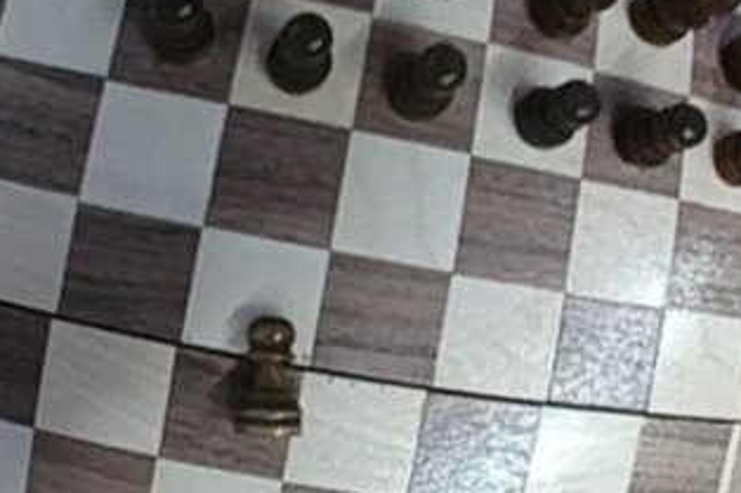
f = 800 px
[request] Does this frame include the seam pawn?
[reply] yes
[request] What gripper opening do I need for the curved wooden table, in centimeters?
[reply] I'd need a view that shows the curved wooden table, and this one doesn't.
